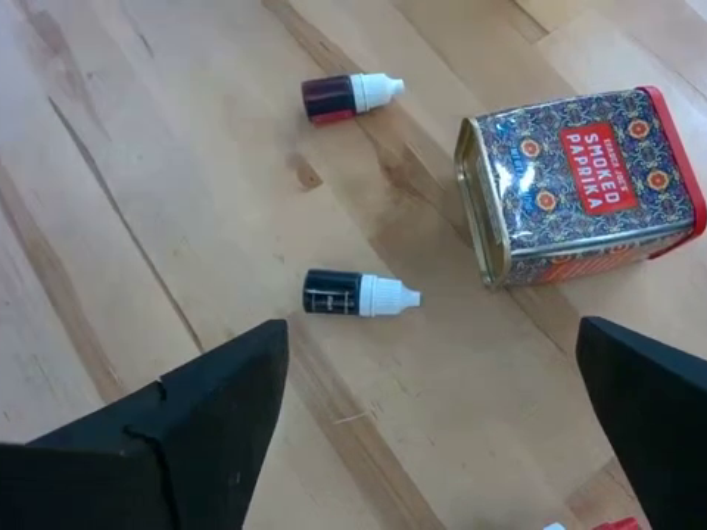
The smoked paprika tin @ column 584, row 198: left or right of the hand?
right
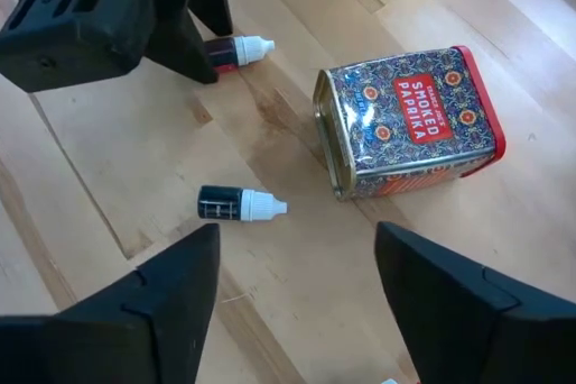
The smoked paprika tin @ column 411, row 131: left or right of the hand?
right
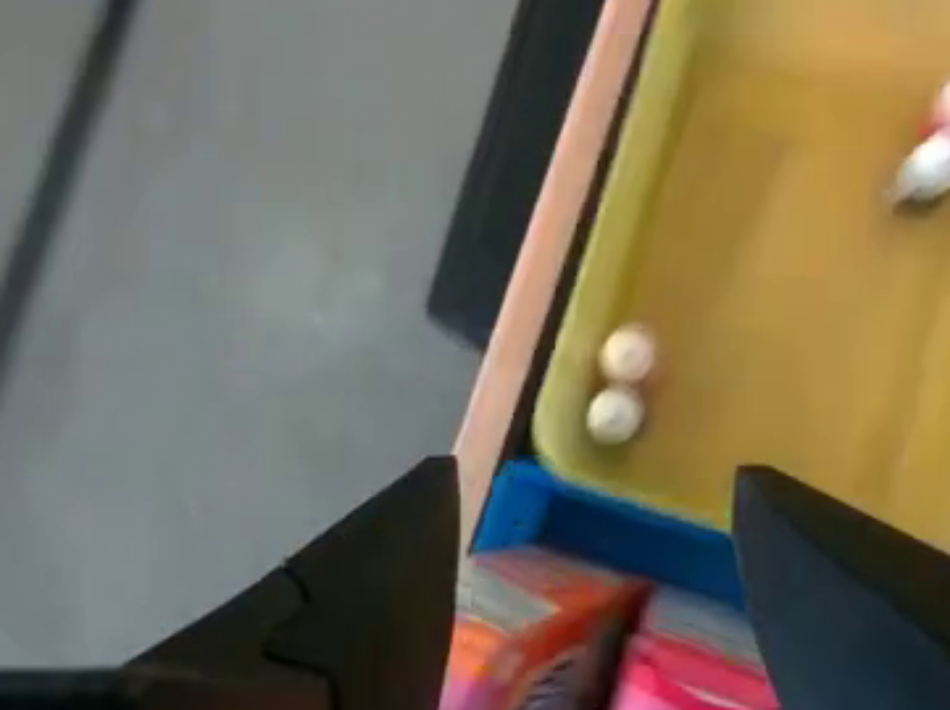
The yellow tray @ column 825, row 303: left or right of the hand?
right
